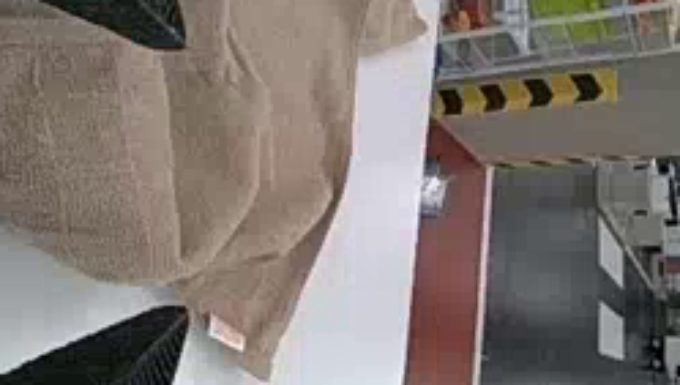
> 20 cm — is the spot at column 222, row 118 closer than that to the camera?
No
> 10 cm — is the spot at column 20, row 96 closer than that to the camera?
No
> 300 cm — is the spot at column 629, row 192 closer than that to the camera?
No
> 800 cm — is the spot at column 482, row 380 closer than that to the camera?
Yes
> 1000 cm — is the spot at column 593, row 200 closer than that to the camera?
Yes
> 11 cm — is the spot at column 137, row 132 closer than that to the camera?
No
